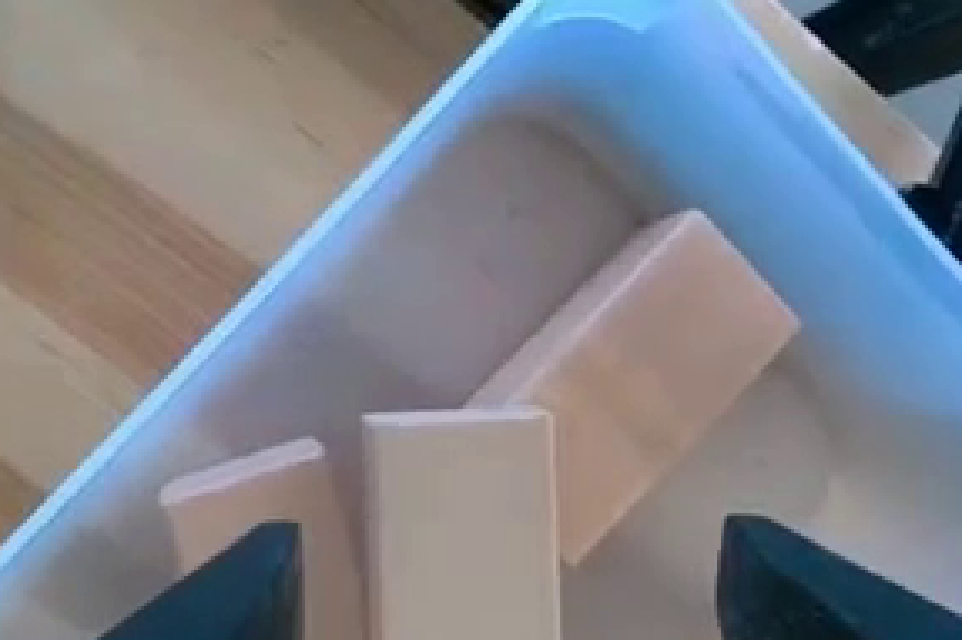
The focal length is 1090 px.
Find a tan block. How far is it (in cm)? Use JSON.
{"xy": [460, 464], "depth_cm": 17.7}
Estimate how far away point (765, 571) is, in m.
0.092
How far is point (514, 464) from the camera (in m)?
0.178
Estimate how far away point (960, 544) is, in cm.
21.2
